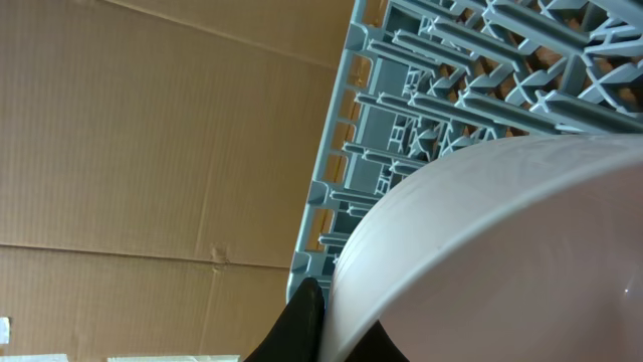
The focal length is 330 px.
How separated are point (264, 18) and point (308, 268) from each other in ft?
1.255

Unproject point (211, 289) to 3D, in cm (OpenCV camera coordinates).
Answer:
(-21.0, 20.0, 60.7)

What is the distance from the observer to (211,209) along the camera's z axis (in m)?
0.566

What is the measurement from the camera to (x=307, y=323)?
6.9 cm

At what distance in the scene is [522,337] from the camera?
142 millimetres

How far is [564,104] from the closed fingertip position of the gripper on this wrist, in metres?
0.142

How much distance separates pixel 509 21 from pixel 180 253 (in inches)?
22.48

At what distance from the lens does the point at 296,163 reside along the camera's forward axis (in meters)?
0.584

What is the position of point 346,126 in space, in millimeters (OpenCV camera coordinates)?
(27, -67, 396)

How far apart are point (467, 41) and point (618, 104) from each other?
10.3 cm

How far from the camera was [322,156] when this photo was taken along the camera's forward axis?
395 millimetres

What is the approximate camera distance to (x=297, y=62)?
1.763 ft

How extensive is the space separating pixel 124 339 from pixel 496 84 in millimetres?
700

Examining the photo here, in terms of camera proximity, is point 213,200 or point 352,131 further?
point 213,200

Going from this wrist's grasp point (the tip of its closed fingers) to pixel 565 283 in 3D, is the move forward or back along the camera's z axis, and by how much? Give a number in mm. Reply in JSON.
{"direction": "forward", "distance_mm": 41}

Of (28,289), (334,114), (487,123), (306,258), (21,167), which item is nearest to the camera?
(487,123)

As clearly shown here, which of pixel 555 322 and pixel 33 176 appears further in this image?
pixel 33 176

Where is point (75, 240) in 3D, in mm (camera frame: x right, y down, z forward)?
(-398, 95, 518)

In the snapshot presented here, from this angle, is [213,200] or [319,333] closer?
[319,333]

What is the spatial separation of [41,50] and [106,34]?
8.6cm

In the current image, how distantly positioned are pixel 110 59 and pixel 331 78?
13.14 inches

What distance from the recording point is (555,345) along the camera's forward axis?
14.6 centimetres

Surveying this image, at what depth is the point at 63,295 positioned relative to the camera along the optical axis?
1.759 feet

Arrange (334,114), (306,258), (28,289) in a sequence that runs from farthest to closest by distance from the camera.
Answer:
(28,289)
(306,258)
(334,114)

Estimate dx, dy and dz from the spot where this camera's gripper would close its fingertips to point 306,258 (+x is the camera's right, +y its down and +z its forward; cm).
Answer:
(-2.1, 6.6, 32.7)

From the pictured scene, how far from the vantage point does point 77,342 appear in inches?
22.19

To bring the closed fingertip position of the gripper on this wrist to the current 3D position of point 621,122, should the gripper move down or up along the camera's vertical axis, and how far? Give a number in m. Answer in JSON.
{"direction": "up", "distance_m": 0.064}
